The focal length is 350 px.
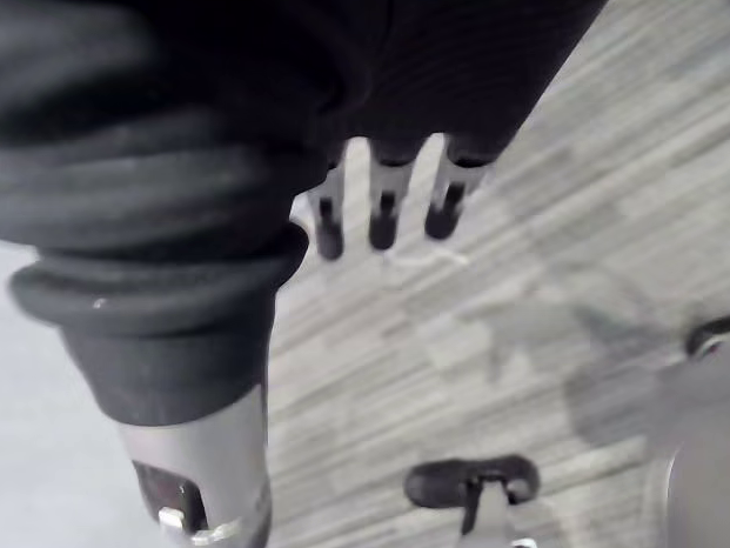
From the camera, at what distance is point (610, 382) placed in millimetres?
478

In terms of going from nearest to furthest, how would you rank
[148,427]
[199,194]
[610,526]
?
[199,194]
[148,427]
[610,526]

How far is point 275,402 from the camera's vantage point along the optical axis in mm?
636

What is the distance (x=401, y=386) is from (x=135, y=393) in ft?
1.738

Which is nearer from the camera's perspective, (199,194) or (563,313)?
(199,194)

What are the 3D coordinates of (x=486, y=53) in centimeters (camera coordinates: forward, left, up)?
(8.1, -2.6, 4.8)

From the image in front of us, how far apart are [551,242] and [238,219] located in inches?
21.10

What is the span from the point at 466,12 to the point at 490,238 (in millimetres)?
500

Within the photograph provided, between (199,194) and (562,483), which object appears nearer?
(199,194)

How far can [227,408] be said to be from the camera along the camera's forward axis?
8.2 centimetres

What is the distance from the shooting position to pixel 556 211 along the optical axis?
0.515 meters

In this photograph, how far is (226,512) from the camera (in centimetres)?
9.8

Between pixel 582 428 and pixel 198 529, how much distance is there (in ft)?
1.752

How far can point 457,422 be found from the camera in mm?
538

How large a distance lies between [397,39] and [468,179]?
7.9cm

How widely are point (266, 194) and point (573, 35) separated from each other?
0.259 ft

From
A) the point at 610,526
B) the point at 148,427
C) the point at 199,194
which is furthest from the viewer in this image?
the point at 610,526

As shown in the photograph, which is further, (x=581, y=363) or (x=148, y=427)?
(x=581, y=363)

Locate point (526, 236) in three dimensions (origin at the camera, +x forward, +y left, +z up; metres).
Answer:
(0.525, -0.232, 0.052)

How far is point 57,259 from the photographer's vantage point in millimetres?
61

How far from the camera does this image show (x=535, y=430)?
50.4 cm

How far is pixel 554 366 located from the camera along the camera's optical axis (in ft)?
1.644

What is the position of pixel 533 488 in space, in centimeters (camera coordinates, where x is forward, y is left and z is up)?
(48.3, -22.8, -29.2)
